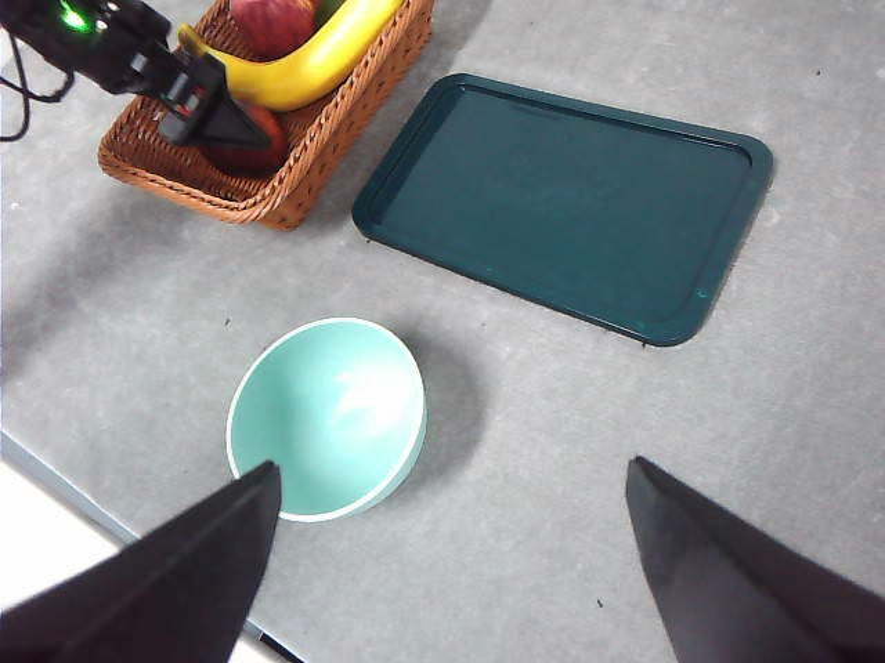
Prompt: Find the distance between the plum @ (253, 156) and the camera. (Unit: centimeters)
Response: ~49.3 centimeters.

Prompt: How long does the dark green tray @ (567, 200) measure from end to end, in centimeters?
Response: ~27.0 centimeters.

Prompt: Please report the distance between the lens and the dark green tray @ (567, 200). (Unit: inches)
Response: ~17.2 inches.

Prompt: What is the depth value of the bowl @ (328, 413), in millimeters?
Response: ~409 millimeters.

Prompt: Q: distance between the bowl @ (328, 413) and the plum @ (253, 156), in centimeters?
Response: ~22.3 centimeters.

